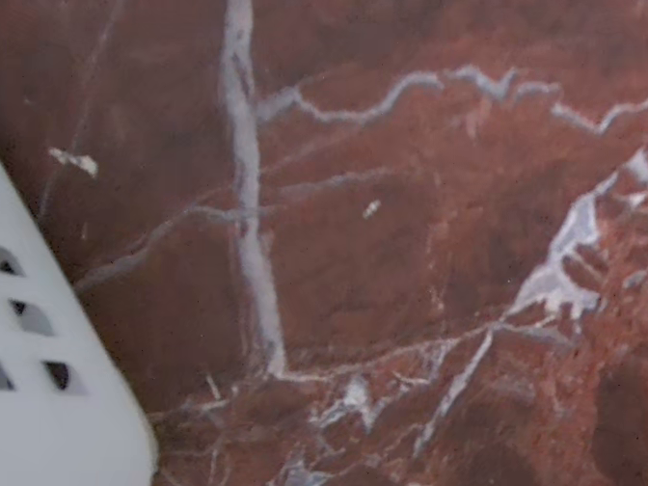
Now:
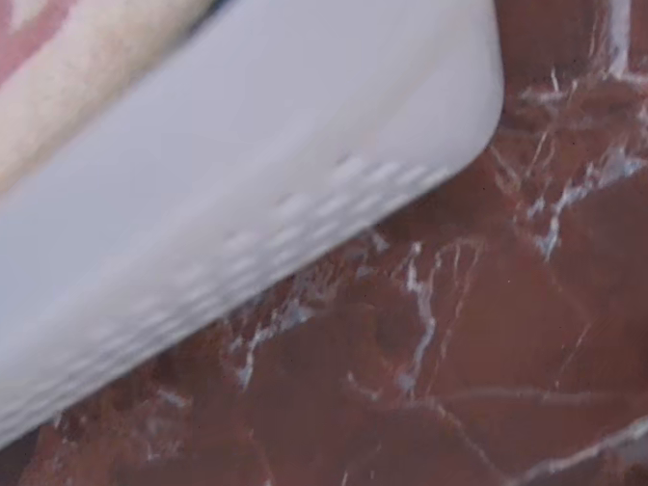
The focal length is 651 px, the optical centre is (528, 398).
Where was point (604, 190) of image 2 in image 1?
out of view
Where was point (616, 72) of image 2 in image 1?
[276, 371]
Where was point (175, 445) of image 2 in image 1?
out of view
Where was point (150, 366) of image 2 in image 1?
out of view
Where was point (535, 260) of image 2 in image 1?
out of view
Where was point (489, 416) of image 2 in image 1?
out of view
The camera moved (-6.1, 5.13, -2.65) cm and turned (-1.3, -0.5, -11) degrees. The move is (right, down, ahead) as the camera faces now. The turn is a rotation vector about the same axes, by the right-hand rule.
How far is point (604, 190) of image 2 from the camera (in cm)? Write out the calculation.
Same point in image 1: out of view, so can't triangulate
Depth: about 14.4 cm
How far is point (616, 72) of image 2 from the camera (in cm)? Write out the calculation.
Same point in image 1: (276, 371)
Lens distortion: small, but non-square pixels can throw off triangulation
Depth: about 14.2 cm
